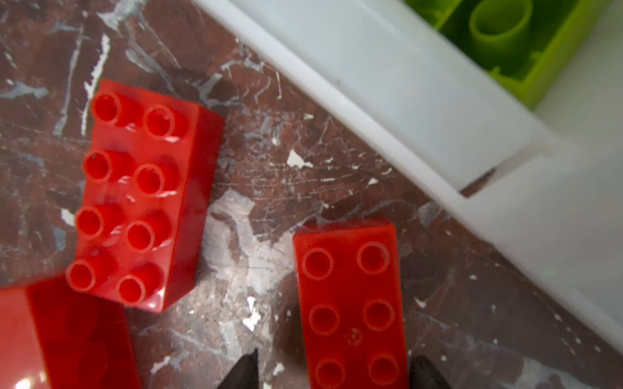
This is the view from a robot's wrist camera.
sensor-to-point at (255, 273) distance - 4.2 in
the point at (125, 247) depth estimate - 3.7 in
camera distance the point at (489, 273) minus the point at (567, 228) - 1.7 in
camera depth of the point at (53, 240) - 4.6 in
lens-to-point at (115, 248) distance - 3.7 in
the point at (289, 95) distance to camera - 4.1 in
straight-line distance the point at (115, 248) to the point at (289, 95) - 2.9 in
